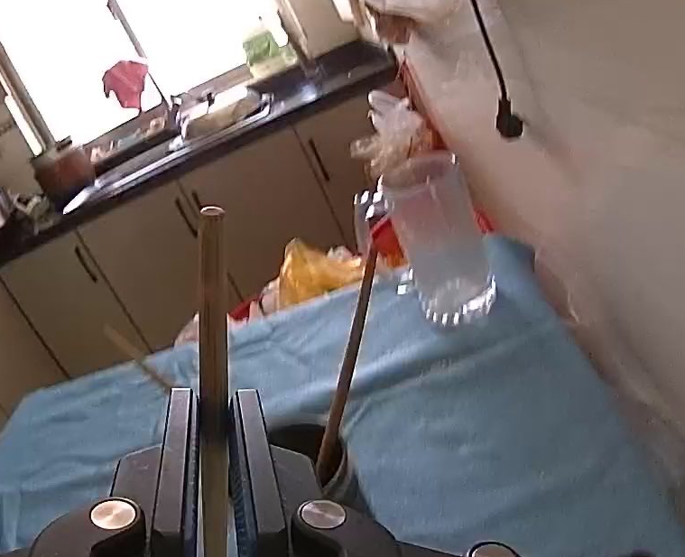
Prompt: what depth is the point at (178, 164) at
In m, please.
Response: ~1.506 m

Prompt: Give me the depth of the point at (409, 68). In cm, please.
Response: ~129.9 cm

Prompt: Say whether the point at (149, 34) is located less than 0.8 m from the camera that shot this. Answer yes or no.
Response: no

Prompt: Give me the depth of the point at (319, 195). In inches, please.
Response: ~62.4 in

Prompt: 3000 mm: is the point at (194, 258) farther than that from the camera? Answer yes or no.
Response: no

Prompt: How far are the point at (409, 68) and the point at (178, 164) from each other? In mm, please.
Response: ~702 mm

